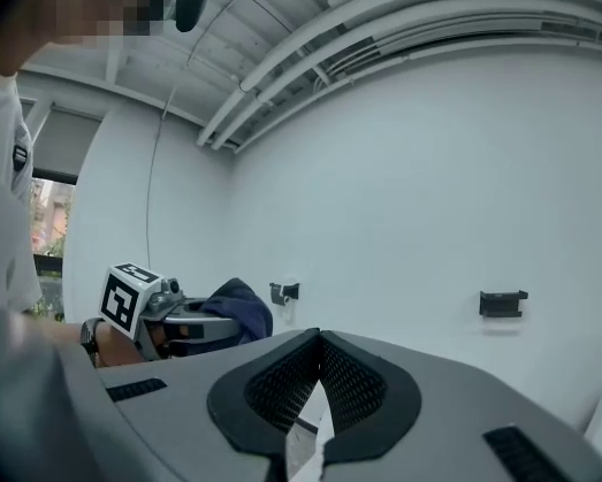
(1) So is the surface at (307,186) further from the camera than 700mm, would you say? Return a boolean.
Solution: True
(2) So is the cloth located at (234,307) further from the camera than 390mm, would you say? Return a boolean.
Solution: False
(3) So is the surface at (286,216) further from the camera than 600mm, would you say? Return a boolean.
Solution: True
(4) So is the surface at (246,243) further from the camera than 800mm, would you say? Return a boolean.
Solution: True
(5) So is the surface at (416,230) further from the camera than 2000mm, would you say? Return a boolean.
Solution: False
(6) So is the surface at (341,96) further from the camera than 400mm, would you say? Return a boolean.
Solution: True
